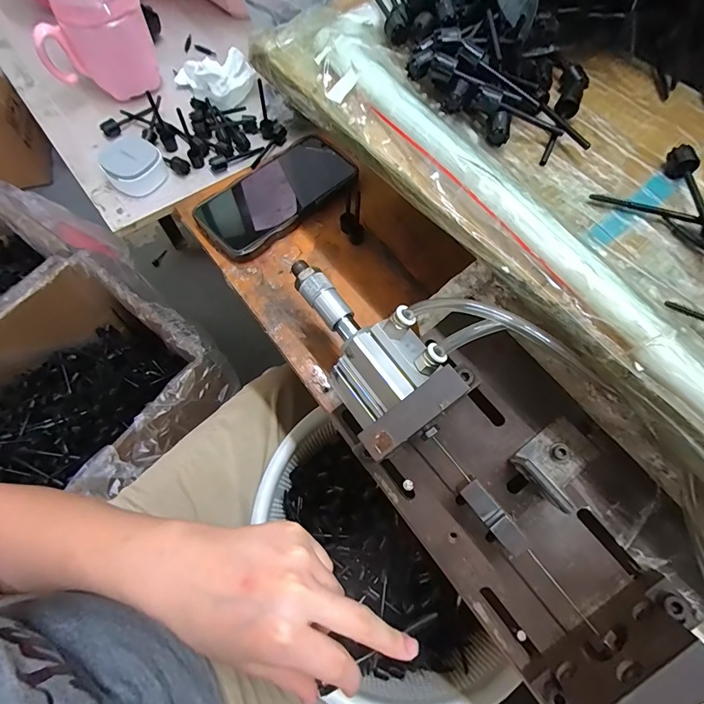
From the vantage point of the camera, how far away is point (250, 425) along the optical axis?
498 mm

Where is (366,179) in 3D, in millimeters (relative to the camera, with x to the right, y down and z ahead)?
(15, -186, 428)

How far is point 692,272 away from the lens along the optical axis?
0.236 m

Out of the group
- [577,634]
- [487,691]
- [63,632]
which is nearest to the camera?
[577,634]

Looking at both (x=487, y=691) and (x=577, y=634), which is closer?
(x=577, y=634)

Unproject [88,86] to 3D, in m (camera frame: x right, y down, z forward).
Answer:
(-0.297, -0.299, 0.447)

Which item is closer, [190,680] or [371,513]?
[190,680]

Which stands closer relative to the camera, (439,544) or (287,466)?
(439,544)

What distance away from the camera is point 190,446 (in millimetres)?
491

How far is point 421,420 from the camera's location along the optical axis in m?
0.232

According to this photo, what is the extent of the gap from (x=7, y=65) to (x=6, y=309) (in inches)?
13.87

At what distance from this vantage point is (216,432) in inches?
19.21

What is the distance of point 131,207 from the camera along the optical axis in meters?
0.415

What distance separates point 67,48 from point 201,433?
443mm

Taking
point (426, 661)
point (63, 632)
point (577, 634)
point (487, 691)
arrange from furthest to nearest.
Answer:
1. point (426, 661)
2. point (487, 691)
3. point (63, 632)
4. point (577, 634)

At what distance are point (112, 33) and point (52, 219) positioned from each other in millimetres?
607

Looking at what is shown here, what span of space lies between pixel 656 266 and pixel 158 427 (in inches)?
24.06

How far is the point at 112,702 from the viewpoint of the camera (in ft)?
0.893

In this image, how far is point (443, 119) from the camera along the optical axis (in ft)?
0.865

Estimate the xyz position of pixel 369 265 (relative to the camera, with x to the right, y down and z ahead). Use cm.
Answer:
(1.7, -8.6, 39.3)

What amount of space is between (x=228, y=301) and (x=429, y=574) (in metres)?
1.185

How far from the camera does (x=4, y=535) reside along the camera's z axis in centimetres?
26.2

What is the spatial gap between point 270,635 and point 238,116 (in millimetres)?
480
